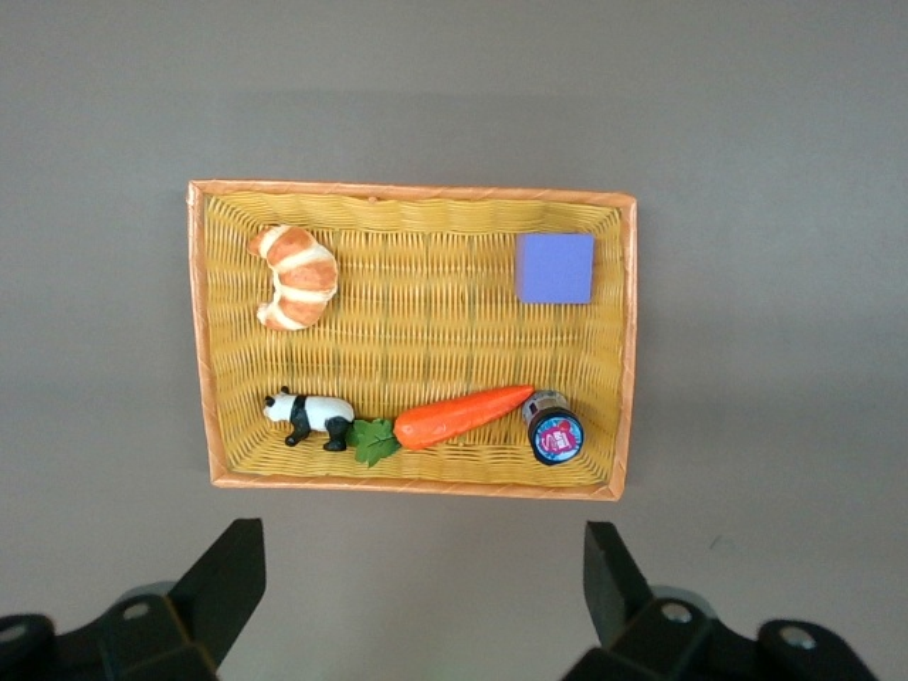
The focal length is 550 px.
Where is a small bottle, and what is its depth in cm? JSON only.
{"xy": [554, 426], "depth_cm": 48.2}
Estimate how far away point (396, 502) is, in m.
0.594
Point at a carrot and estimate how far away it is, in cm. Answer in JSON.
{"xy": [423, 426], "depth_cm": 53.6}
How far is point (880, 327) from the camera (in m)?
0.560
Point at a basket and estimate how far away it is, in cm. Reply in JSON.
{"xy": [423, 325], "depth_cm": 55.5}
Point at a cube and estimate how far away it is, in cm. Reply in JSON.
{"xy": [554, 273], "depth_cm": 48.3}
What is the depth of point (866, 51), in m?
0.516
